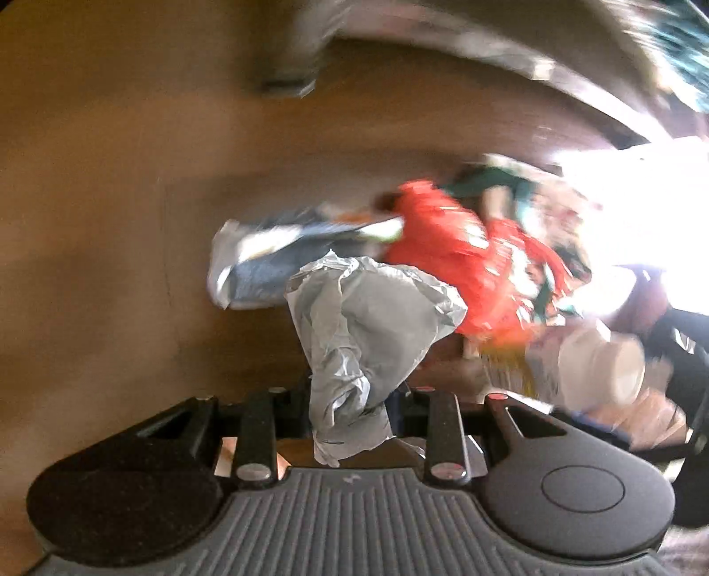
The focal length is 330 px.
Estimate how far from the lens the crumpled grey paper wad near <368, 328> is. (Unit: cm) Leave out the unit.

10.9

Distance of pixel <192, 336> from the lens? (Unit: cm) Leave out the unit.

21.6

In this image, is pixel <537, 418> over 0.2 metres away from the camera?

No

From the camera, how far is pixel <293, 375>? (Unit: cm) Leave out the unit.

24.3

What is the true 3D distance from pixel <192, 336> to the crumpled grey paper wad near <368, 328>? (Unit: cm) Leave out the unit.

16.0

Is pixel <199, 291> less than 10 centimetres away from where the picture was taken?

No

